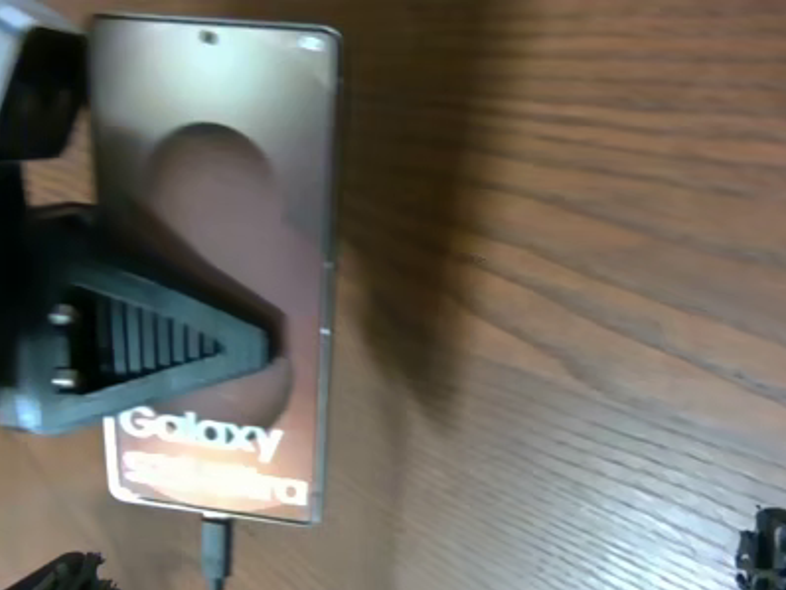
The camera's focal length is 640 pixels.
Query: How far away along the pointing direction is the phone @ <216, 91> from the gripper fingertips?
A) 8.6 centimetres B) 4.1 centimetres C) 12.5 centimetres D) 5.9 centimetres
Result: C)
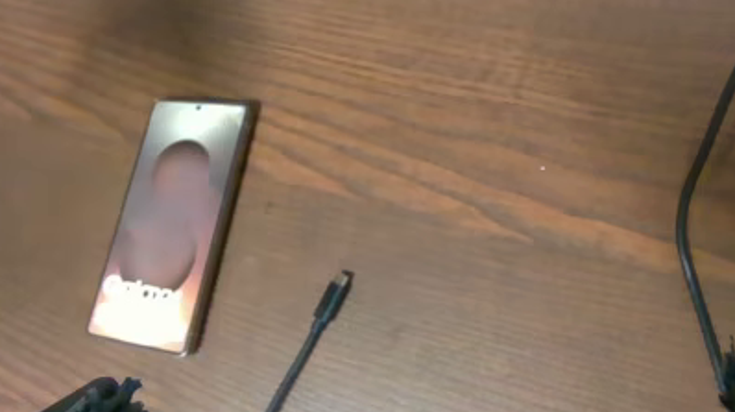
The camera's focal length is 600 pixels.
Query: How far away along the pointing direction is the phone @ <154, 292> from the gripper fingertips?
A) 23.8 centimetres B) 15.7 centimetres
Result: A)
